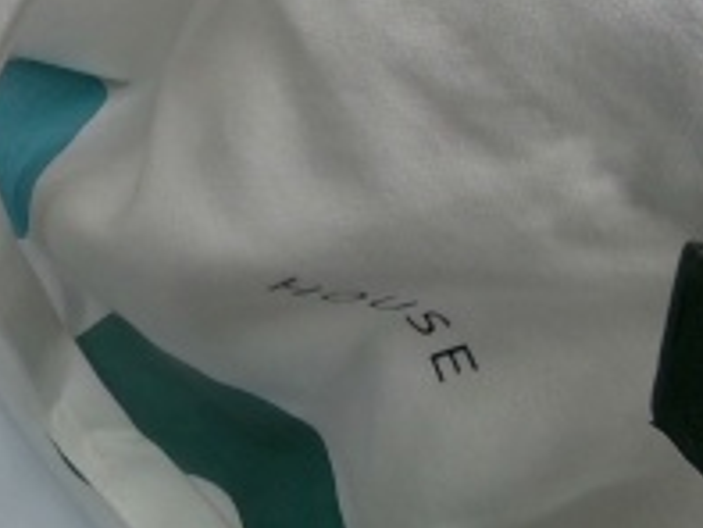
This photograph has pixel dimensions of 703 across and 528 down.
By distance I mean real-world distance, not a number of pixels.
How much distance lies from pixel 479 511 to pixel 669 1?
11.0 cm

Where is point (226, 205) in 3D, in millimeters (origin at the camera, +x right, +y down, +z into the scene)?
(-24, -11, 145)

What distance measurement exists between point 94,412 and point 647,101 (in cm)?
18.0

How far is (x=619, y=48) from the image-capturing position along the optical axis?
109 millimetres

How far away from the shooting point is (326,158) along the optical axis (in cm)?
13.2

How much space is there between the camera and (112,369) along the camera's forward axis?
227mm

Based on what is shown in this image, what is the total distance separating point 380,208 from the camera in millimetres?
132

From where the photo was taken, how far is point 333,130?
0.129 m

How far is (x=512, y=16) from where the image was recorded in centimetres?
11.1

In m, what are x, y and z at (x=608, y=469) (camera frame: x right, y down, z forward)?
(0.049, 0.040, 0.168)

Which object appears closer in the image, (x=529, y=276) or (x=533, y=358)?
(x=529, y=276)

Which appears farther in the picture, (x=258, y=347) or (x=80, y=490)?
(x=80, y=490)

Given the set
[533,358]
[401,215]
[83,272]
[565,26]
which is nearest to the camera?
[565,26]

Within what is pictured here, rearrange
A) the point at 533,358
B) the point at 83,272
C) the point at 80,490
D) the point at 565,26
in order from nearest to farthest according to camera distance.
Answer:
the point at 565,26
the point at 533,358
the point at 83,272
the point at 80,490

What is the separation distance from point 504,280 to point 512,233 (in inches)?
0.50

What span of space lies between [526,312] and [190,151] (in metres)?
0.070

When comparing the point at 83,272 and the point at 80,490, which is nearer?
the point at 83,272

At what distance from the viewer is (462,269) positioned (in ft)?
0.454

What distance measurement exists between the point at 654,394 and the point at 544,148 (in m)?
0.039

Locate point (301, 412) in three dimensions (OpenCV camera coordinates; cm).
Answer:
(-1.3, 3.8, 20.0)

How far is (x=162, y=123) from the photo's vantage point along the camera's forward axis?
0.157 meters

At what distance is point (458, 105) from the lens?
0.119 m

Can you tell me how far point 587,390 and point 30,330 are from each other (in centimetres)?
14.2
